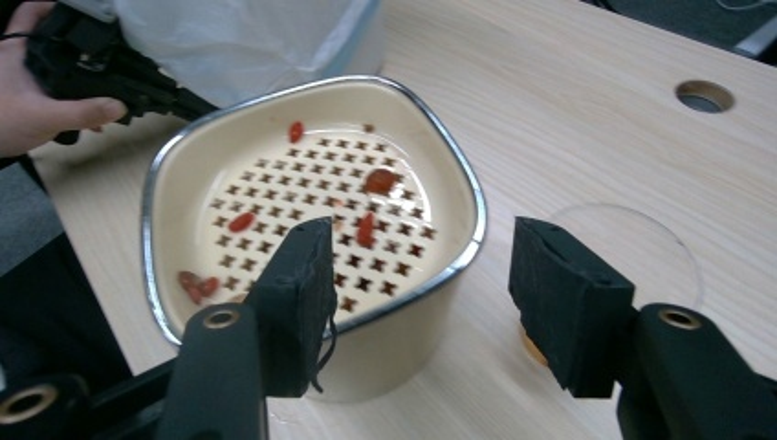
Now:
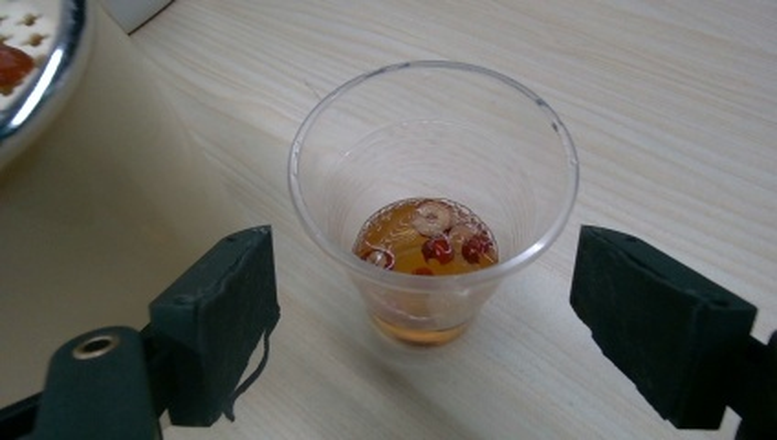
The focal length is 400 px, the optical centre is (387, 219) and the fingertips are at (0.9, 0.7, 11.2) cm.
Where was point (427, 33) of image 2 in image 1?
[565, 136]
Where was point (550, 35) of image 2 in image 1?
[666, 150]
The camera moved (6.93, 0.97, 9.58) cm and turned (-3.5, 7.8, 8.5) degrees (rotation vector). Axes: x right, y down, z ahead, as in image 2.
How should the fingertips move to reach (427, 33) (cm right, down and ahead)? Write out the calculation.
In image 1: (565, 136)
Lens distortion: small
With the camera's turn undone = (565, 136) rotated by (3.5, -7.8, -8.5) degrees = (490, 94)
Parallax in x = 490 - 427 = 63 px
Pixels from centre = 490 - 387 = 103 px
Depth = (focal length × move right - pixels from centre × move ahead) / parallax = (400 × 6.93 - 103 × 9.58) / 63 = (2772 - 986.74) / 63 = 1785.26 / 63 = 28.3 cm
Right of the camera = (x - centre x) × depth / focal length = (427 - 387) × 28.3 / 400 = 2.8 cm
Down from the camera = (y - centre y) × depth / focal length = (33 - 219) × 28.3 / 400 = -13.2 cm
From the fingertips = (right, down, depth) - fingertips = (2.8, -13.2, 28.3) - (0.9, 0.7, 11.2) = (1.9, -13.9, 17.1) cm
Between the fingers? no
